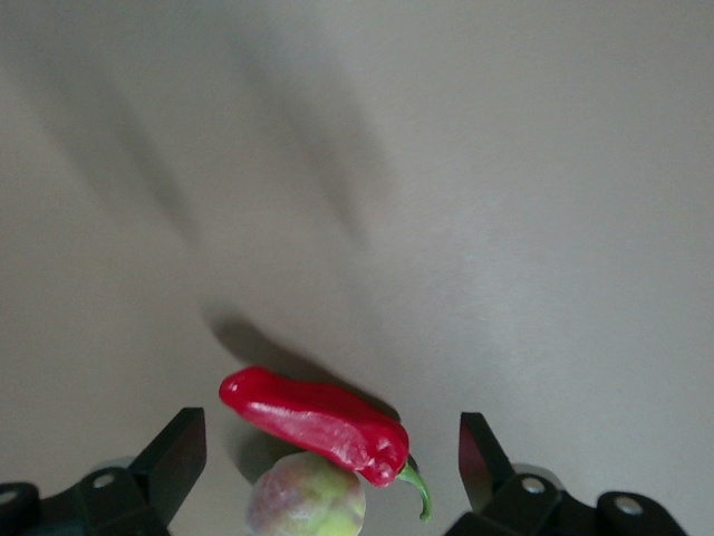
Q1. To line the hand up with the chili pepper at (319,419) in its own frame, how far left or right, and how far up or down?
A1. 1 cm to the left / 3 cm down

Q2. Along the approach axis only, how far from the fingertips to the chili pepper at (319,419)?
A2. About 8 cm

